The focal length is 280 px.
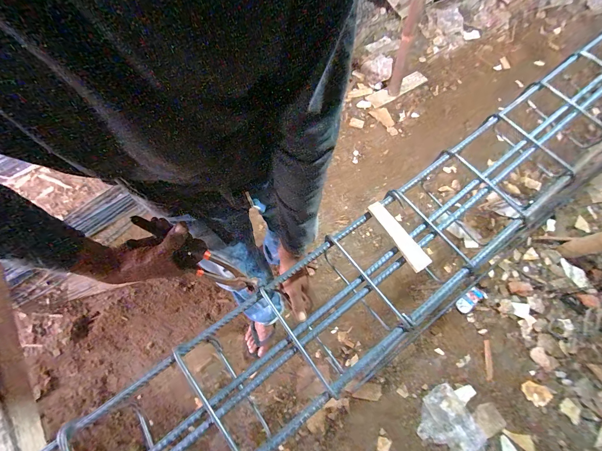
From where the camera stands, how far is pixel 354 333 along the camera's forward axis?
1.162m

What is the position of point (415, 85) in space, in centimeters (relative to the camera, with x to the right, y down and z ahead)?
(64.7, -79.2, 155.5)

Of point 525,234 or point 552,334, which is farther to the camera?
point 525,234

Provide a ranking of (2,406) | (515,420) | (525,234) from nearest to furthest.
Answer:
(2,406), (515,420), (525,234)

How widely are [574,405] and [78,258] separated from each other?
1644 mm

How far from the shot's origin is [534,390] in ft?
3.545

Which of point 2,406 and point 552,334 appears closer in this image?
point 2,406

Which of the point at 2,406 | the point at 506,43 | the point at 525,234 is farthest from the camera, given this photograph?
the point at 506,43

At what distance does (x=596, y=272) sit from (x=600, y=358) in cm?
37.8

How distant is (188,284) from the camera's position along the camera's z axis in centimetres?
120.8

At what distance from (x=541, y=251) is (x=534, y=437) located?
2.422 feet

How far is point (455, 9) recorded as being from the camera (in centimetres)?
179.7

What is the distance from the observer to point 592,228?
1241 mm

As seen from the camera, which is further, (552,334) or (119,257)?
(552,334)

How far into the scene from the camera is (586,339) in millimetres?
1128

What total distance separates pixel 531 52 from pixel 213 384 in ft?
8.497

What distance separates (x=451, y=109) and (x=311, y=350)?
4.962ft

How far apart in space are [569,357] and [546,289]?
27.1 cm

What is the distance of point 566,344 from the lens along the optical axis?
1.129 metres

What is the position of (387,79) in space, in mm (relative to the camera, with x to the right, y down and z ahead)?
(501, -844, 1592)

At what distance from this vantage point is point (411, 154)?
57.54 inches

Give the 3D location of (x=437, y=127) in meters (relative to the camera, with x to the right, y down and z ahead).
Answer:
(0.772, -0.554, 1.559)

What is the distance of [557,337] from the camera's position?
113.7cm
